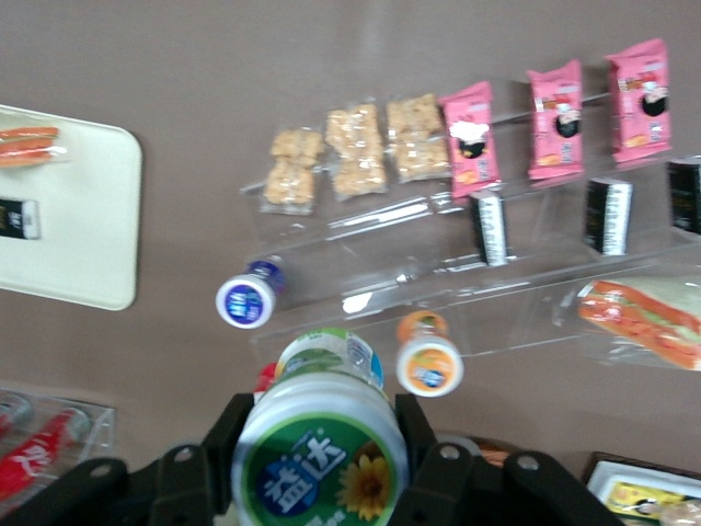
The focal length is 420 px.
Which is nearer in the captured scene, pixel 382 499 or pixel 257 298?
pixel 382 499

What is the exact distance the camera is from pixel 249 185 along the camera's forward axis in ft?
1.894

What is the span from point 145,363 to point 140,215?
0.768ft

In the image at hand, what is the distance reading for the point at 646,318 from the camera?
371mm

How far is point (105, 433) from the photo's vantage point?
0.690 m

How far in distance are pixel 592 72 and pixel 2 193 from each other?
81.4 cm

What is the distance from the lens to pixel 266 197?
1.726ft

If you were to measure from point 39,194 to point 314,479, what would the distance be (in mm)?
664

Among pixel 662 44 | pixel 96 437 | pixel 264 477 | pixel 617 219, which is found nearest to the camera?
pixel 264 477

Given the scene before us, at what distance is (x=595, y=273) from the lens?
574mm

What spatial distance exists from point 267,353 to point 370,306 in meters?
0.174

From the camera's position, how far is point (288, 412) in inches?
4.89

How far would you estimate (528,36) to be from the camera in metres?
0.510

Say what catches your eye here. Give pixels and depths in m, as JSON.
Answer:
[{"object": "green gum", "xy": [321, 460], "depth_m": 0.125}]

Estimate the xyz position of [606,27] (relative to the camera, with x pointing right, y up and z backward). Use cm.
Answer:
(30.2, 28.4, -50.2)

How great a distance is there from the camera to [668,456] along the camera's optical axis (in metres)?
0.639

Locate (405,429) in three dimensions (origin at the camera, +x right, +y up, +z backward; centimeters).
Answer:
(1.5, -4.9, -12.6)

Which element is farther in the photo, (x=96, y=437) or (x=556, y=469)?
(x=96, y=437)
